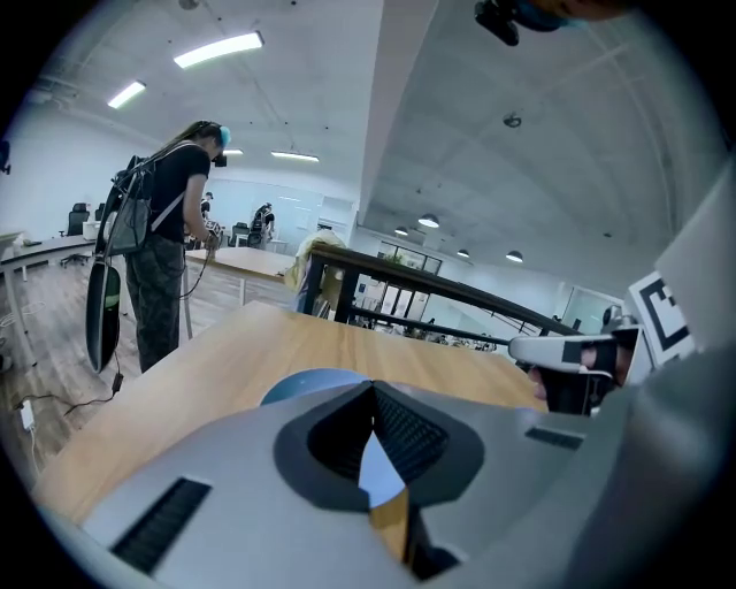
What distance separates the surface at (250, 262) from the camera in mm? 1096
Estimate depth: the surface at (248, 276). In mm, please. 930
From where the camera is, is the larger plate the more distant one compared to the surface at (342, 306)? Reply YES or NO. NO
